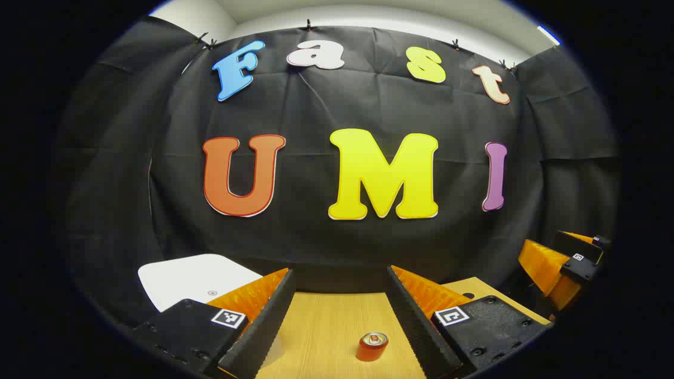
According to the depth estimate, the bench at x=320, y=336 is 371 mm from the camera.
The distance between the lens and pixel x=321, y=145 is 581 mm.
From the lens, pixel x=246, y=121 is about 586 mm away.
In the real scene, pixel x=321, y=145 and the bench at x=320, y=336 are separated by 638 mm, point to point.
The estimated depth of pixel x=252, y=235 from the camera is 555 mm.
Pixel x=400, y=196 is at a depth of 566 mm.
